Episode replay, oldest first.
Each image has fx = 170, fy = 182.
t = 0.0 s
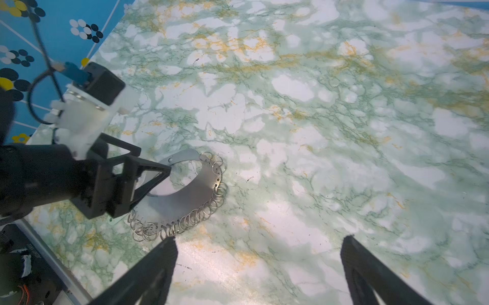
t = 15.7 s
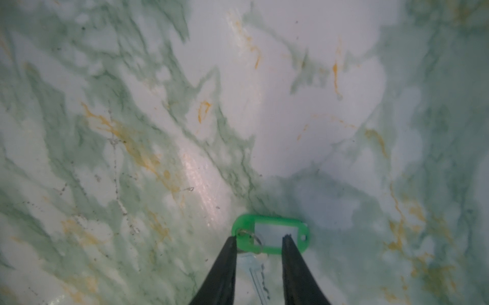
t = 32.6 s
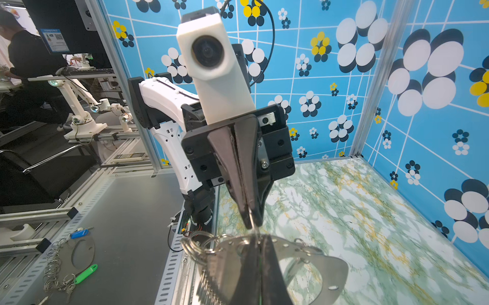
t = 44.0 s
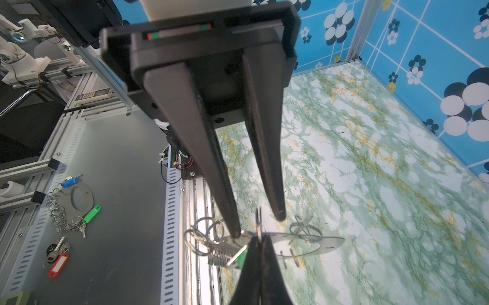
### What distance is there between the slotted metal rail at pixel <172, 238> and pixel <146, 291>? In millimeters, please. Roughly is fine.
Approx. 105 mm

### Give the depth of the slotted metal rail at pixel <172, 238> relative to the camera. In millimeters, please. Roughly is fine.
Approx. 426 mm

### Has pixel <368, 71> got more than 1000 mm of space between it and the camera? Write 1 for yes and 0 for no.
0

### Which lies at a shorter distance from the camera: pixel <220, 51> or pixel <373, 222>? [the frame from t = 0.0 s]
Pixel <373, 222>

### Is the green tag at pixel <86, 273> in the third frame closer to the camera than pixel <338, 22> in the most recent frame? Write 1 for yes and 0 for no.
1

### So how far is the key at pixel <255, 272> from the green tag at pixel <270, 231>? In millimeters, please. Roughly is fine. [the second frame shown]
Approx. 34 mm

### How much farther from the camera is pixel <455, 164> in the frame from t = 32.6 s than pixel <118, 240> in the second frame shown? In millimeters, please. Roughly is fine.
404 mm

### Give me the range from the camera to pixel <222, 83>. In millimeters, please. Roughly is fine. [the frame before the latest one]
Approx. 141 mm

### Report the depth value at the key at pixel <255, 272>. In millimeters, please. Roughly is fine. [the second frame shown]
Approx. 117 mm

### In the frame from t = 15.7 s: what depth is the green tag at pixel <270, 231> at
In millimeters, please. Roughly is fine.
Approx. 107 mm

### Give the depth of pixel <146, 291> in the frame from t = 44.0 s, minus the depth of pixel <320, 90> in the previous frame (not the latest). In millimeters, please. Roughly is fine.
-385 mm

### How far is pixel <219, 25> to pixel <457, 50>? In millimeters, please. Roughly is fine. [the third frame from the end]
Approx. 114 mm

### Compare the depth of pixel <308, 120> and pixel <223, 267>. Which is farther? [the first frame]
Pixel <308, 120>

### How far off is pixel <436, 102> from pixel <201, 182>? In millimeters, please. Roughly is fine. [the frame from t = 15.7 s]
Approx. 133 mm

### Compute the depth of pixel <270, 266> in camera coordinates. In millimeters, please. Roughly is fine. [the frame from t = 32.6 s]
Approx. 69 mm

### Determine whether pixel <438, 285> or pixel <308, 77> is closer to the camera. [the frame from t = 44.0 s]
Pixel <438, 285>

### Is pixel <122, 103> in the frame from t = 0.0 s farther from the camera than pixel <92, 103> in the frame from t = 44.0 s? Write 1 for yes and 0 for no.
0

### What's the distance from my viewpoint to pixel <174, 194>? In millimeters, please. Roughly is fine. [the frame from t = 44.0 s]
Approx. 487 mm

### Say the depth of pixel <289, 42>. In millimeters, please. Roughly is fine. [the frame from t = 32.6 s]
Approx. 657 mm

